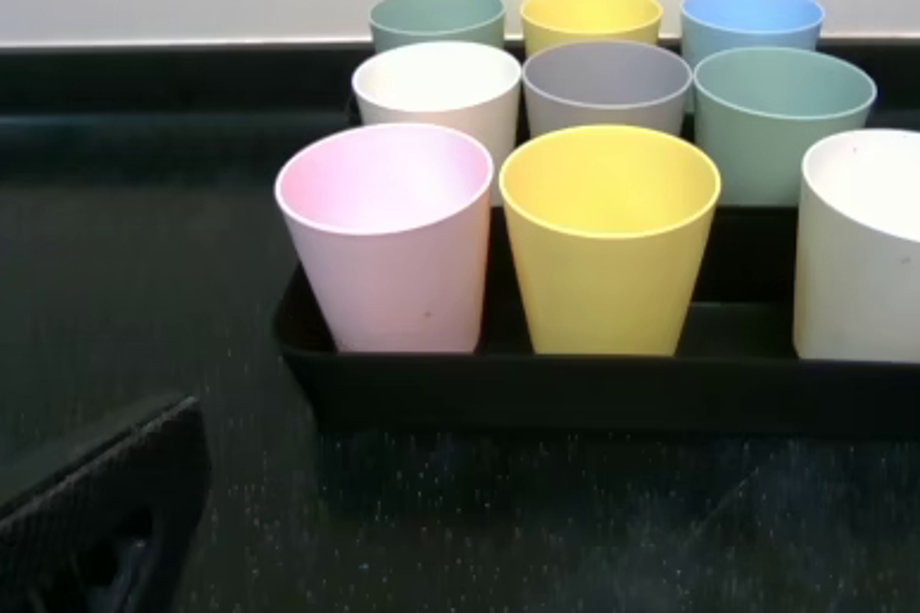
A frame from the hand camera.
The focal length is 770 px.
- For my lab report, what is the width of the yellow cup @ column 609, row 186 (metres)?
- Approx. 0.063 meters
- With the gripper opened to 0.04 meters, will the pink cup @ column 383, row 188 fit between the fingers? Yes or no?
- No
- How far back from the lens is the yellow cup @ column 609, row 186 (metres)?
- Approx. 0.302 meters
